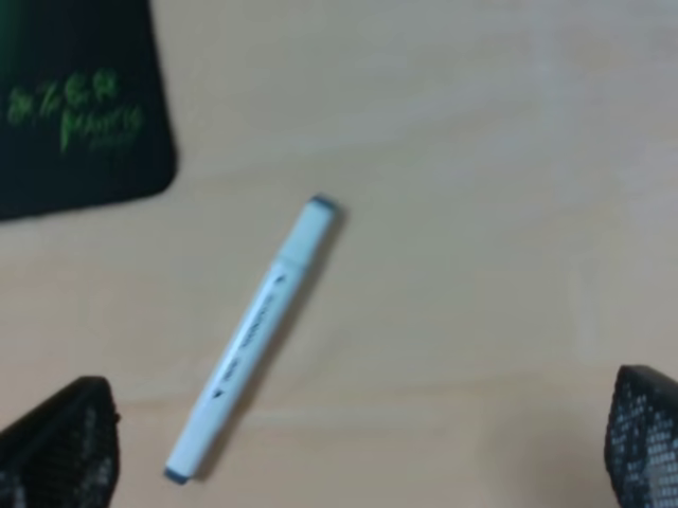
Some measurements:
**Question:** For this image, determine the depth of the pen located at (254, 340). Answer in cm.
**Answer:** About 29.7 cm

**Question:** Depth to the point at (558, 150), please. Answer in cm.
**Answer:** About 31.9 cm

**Question:** How far into the scene is the point at (397, 254), counting from the camera in cm?
**Answer:** About 31.6 cm

